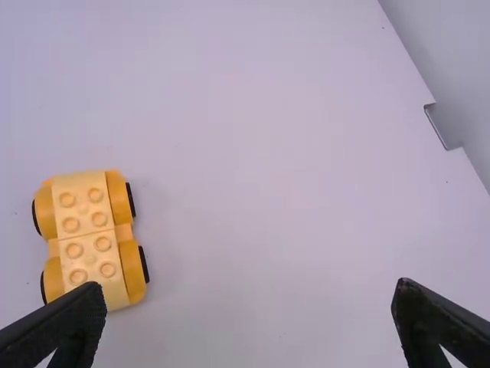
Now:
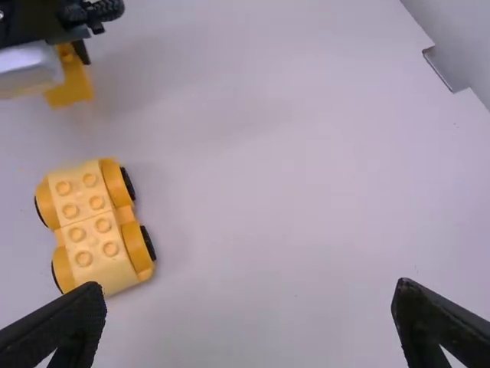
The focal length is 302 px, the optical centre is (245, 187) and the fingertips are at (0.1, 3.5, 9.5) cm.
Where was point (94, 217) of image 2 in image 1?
[95, 234]
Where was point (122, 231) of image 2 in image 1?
[120, 250]
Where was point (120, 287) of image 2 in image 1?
[112, 307]
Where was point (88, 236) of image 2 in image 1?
[86, 254]
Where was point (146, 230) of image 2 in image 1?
[143, 251]
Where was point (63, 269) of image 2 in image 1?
[54, 282]
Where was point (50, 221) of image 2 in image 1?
[45, 229]
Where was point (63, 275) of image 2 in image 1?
[52, 289]
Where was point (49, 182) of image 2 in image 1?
[52, 191]
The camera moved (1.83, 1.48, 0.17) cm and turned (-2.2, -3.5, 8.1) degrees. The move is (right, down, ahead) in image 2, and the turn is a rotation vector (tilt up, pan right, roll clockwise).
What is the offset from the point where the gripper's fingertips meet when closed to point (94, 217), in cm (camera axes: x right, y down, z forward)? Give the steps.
In image 1: (95, 234)
Lens distortion: small
Corrected for the turn = (95, 234) rotated by (2.2, 3.5, -8.1) degrees = (125, 240)
Disparity in x = 125 - 94 = 31 px
Pixels from centre = 125 - 245 = -120 px
Depth = (focal length × move right - pixels from centre × move ahead) / disparity = (302 × 1.83 - (-120) × 0.17) / 31 = (552.66 - (-20.4)) / 31 = 573.06 / 31 = 18.5 cm
Right of the camera ≈ -9.4 cm
Down from the camera ≈ 1.8 cm
Offset = (right, down, depth) - fingertips = (-9.4, 1.8, 18.5) - (0.1, 3.5, 9.5) = (-9.5, -1.7, 9.0) cm
Between the fingers? no
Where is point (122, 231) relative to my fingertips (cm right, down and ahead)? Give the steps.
In image 1: (120, 250)
Lens distortion: small
Corrected for the turn = (120, 250) rotated by (2.2, 3.5, -8.1) degrees = (151, 252)
Disparity in x = 151 - 122 = 29 px
Pixels from centre = 151 - 245 = -94 px
Depth = (focal length × move right - pixels from centre × move ahead) / disparity = (302 × 1.83 - (-94) × 0.17) / 29 = (552.66 - (-15.98)) / 29 = 568.64 / 29 = 19.6 cm
Right of the camera = (x - centre x) × depth / focal length = (122 - 245) × 19.6 / 302 = -8.0 cm
Down from the camera = (y - centre y) × depth / focal length = (231 - 187) × 19.6 / 302 = 2.9 cm
Offset = (right, down, depth) - fingertips = (-8.0, 2.9, 19.6) - (0.1, 3.5, 9.5) = (-8.1, -0.6, 10.1) cm
Between the fingers? no
